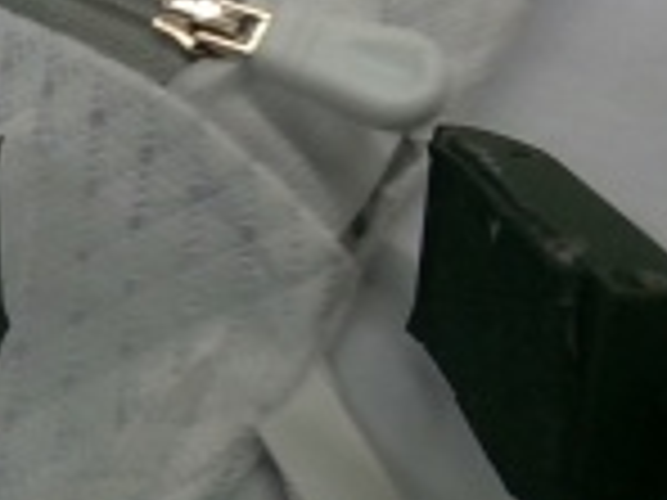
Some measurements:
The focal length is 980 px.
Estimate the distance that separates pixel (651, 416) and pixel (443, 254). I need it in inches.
About 1.0 inches.
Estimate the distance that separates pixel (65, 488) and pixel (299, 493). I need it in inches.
About 0.9 inches.
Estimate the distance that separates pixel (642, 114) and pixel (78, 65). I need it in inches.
About 2.9 inches.
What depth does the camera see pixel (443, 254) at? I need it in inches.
About 3.7 inches.
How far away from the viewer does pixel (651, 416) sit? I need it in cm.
About 7.5 centimeters.
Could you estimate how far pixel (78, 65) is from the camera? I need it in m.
About 0.119 meters.
